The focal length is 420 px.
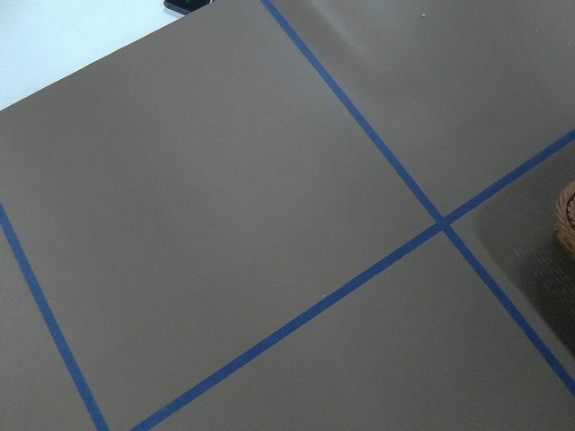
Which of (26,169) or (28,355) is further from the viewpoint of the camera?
(26,169)

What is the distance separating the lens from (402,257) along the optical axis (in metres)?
0.450

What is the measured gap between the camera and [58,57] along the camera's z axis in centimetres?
63.4

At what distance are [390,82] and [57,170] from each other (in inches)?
16.04

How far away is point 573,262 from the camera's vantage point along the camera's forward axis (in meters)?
0.447

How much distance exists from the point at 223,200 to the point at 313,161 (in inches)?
4.43

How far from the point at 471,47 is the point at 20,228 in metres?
0.578

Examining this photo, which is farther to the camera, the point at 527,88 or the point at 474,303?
the point at 527,88

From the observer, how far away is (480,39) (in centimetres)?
52.9

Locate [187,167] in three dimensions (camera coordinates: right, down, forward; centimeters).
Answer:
(-11.5, -5.7, 47.9)

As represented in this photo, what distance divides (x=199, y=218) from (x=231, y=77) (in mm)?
183

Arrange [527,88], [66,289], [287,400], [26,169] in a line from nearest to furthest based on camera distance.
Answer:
[287,400] → [66,289] → [26,169] → [527,88]

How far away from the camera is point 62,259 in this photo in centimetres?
44.9

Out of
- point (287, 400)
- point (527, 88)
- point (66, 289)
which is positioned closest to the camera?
point (287, 400)

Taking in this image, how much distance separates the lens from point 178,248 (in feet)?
1.484

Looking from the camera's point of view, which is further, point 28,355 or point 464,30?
point 464,30

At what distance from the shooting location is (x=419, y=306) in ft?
1.426

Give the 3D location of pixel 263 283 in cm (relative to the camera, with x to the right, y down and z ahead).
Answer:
(-2.5, 7.0, 44.2)

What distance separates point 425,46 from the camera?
0.526 meters

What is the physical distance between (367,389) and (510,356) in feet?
0.492

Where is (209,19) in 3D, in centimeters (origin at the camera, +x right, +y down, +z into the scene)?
(-10.0, -25.5, 53.7)

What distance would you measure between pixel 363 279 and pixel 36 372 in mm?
345

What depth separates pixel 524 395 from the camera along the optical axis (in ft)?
1.344
